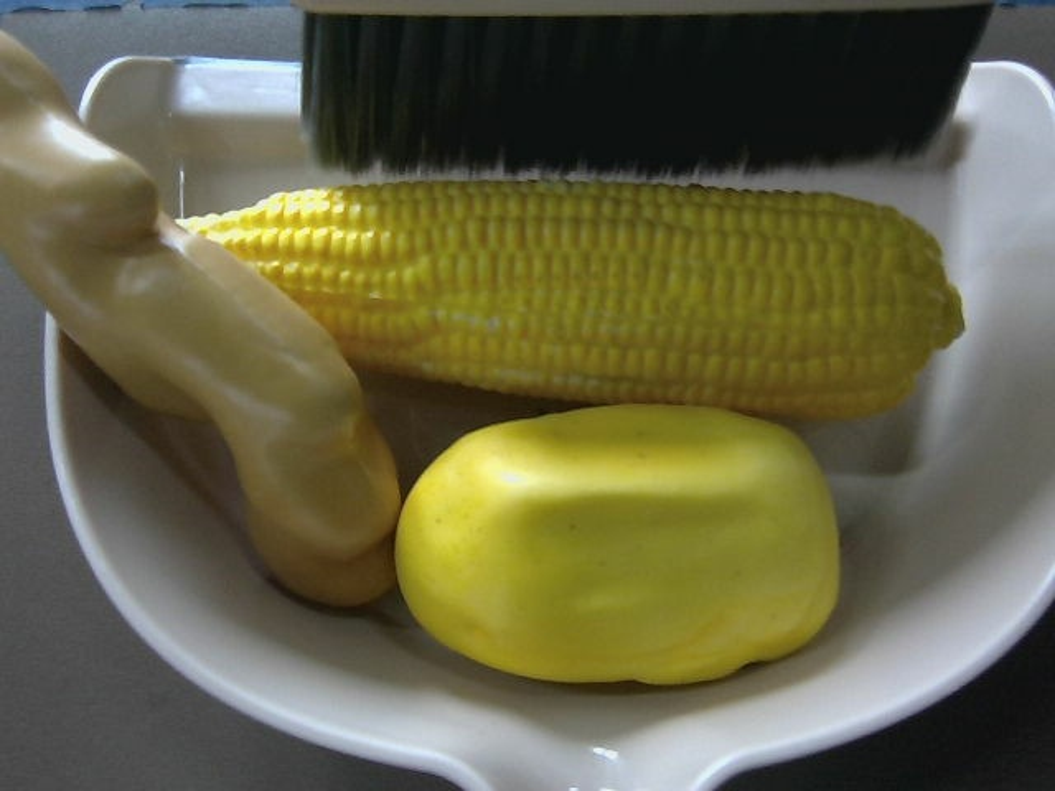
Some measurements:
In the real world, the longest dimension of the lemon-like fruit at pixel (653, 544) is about 87 mm.
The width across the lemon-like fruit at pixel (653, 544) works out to 53 mm.
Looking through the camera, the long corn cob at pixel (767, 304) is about 153 mm away.
